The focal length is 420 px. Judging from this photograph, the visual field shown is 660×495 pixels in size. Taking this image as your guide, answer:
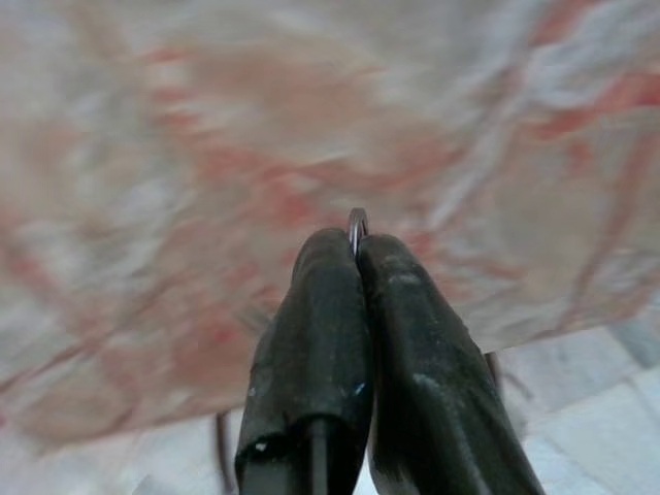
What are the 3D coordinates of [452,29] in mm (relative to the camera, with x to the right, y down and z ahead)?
(85, -143, 282)

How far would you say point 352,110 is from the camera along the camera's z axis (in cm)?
30.3

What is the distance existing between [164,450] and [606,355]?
3.024 ft

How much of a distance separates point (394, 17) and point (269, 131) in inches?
4.43

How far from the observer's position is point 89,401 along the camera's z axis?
47.2 centimetres

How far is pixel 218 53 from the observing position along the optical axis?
26.0 centimetres

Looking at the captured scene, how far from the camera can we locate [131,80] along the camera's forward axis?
10.28 inches

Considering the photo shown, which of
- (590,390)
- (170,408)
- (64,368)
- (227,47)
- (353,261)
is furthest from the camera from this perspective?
(590,390)

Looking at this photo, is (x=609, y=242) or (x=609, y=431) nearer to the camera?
(x=609, y=242)

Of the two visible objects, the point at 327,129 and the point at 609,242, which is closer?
the point at 327,129

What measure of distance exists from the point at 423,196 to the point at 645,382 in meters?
0.79

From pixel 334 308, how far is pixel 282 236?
1.007ft

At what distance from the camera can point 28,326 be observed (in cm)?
37.8

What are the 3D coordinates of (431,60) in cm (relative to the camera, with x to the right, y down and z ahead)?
(7.3, -12.7, 29.2)

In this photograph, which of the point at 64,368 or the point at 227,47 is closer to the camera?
the point at 227,47

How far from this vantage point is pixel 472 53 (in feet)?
0.97

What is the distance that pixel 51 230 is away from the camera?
0.32 meters

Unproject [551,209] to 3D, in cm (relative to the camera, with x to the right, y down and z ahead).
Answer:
(22.7, -3.0, 41.9)

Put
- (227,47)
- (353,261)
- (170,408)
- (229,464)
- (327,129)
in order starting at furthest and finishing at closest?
(229,464)
(170,408)
(327,129)
(227,47)
(353,261)

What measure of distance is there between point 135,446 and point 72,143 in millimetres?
736

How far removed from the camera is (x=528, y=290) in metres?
0.51

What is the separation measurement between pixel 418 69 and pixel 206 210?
0.631 feet

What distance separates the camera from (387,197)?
36.2 centimetres
